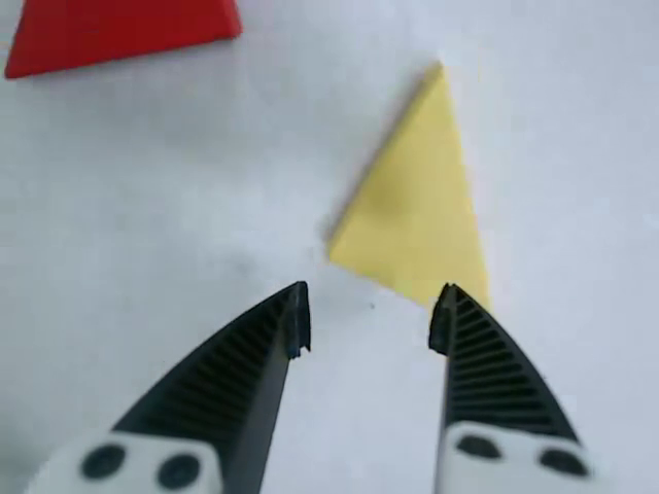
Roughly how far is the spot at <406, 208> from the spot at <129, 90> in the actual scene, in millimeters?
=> around 91 mm
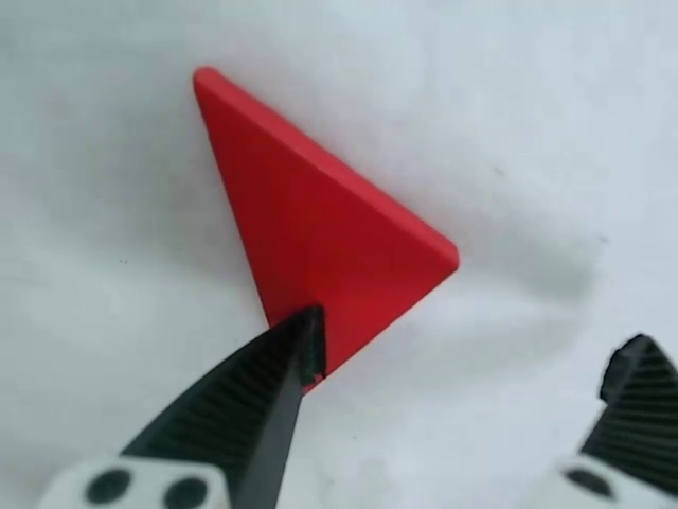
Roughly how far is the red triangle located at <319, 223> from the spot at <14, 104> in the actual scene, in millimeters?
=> around 69 mm
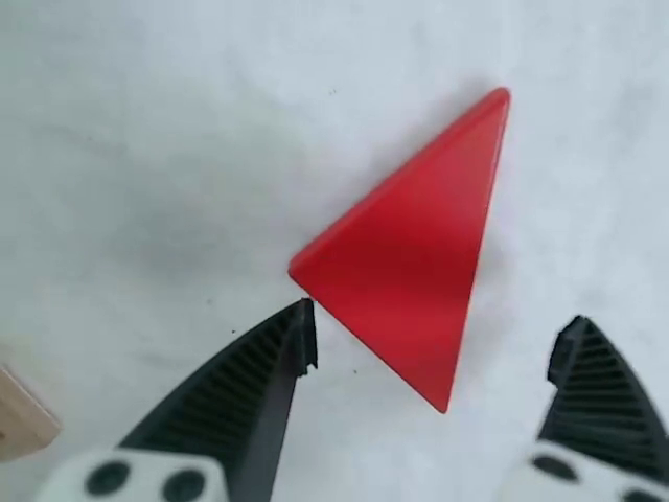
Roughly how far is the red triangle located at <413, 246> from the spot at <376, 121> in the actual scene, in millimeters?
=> around 32 mm
